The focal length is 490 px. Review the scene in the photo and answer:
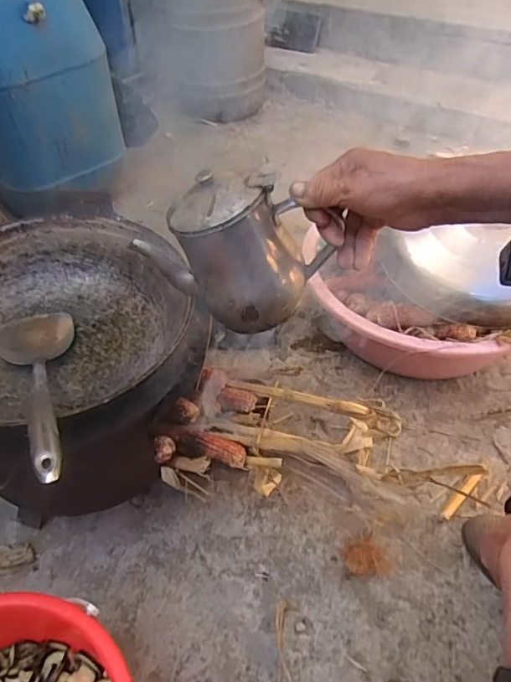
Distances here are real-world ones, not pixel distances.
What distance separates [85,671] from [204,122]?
158.7cm

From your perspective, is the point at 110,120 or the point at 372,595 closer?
the point at 372,595

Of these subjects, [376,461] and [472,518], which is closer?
[472,518]

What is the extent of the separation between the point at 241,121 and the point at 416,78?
56.7cm

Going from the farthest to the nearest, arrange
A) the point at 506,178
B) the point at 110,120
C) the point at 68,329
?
the point at 110,120
the point at 68,329
the point at 506,178

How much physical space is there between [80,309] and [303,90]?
1399mm

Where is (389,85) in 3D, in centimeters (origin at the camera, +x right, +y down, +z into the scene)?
(42.3, -81.5, 162.4)

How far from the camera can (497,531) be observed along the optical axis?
31.6cm

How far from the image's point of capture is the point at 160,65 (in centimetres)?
155.7

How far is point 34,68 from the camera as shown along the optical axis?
98.3cm

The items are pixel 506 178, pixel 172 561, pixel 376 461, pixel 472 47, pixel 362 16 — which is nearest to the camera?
pixel 506 178

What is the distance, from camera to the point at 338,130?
1.67 m

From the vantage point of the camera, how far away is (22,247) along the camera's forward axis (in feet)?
2.12

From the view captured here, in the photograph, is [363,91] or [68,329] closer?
[68,329]

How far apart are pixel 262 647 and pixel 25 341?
492mm

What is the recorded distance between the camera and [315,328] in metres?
0.96

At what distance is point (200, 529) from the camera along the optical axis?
0.72 metres

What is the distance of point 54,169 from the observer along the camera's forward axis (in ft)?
3.65

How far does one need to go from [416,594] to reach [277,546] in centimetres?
19.0

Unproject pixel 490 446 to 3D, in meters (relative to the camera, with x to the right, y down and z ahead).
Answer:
(0.374, 0.171, 0.816)

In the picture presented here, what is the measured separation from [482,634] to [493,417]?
34.7 centimetres

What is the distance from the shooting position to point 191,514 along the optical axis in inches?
28.87

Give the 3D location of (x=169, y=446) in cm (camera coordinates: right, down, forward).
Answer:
(-10.4, 12.8, 58.4)
